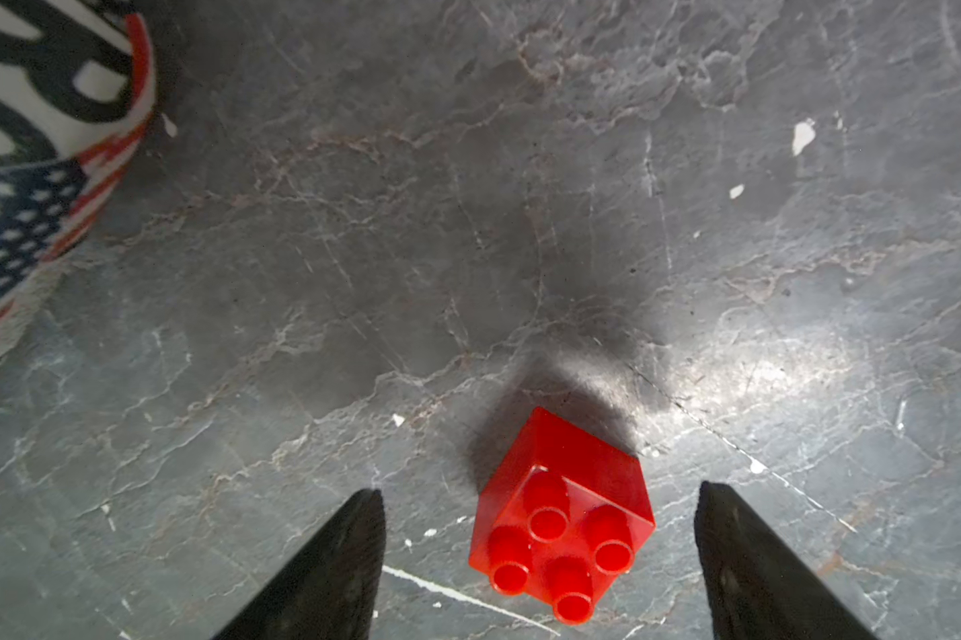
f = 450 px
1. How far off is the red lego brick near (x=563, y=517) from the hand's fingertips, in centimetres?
0.5 centimetres
